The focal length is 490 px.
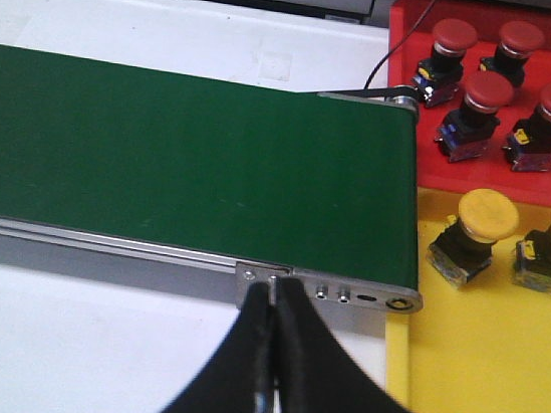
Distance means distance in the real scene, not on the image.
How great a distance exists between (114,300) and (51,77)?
176 millimetres

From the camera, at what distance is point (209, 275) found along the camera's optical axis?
0.368m

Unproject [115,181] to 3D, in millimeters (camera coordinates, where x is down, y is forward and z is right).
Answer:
(-17, 327, -106)

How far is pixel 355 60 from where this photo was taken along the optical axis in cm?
51.0

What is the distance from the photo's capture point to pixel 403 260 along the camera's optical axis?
0.302 metres

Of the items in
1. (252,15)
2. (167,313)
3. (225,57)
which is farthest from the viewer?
(252,15)

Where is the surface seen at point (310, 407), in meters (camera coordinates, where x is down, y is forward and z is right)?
(0.027, 0.067, 0.005)

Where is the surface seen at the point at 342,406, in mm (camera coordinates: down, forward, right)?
(27, 67, 9)

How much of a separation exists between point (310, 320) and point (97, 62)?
354mm

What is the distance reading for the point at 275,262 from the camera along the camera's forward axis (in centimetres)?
29.9

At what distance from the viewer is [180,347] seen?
1.114 feet

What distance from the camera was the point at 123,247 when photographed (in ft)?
1.013

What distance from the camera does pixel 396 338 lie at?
12.64 inches

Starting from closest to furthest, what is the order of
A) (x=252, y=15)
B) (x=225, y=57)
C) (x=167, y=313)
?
(x=167, y=313)
(x=225, y=57)
(x=252, y=15)

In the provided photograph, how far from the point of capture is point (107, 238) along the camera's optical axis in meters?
0.306

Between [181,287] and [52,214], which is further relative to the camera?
[181,287]

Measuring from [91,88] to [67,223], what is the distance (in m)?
0.119

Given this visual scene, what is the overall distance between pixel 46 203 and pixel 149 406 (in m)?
0.144

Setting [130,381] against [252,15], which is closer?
[130,381]

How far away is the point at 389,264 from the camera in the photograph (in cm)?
30.1

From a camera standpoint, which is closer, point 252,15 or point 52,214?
point 52,214

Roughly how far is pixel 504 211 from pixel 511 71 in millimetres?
183

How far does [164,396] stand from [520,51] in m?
0.388
